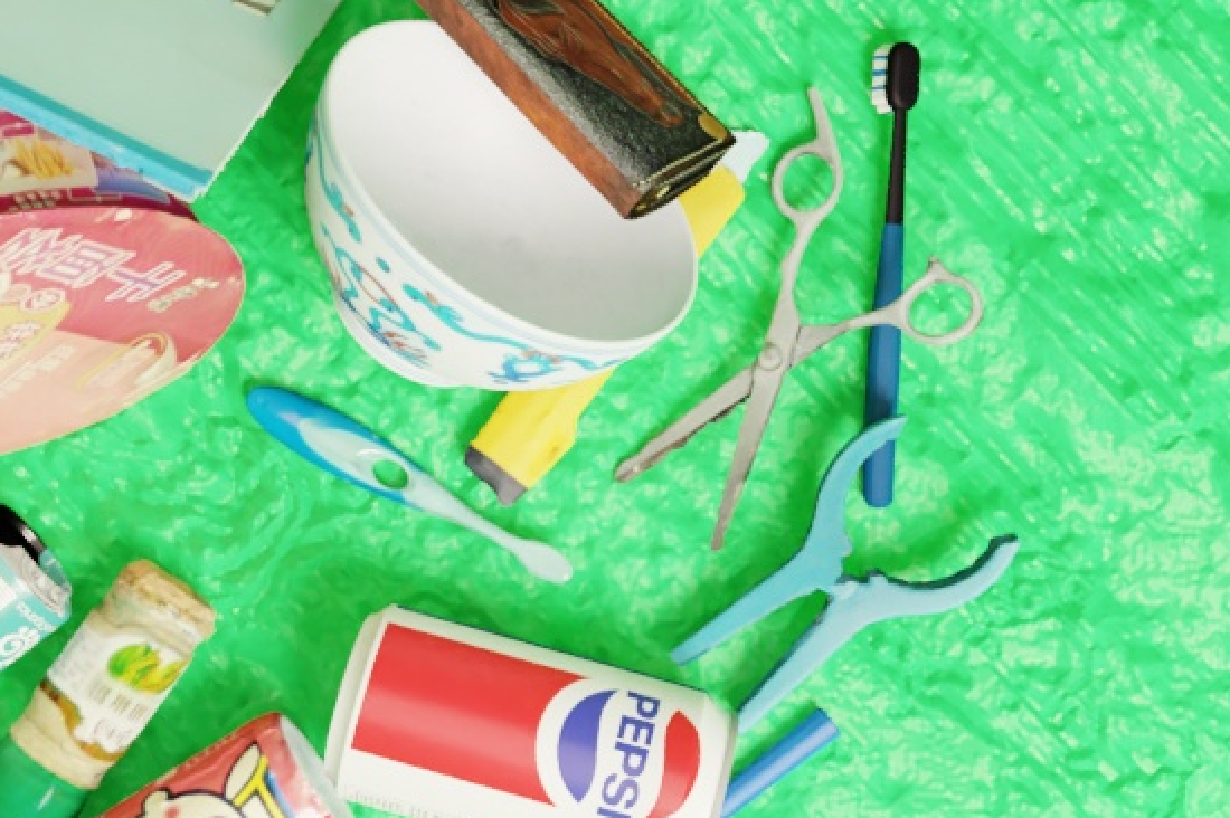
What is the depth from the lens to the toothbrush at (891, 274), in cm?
73.9
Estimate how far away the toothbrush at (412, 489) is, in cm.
74.6
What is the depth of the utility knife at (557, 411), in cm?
74.2
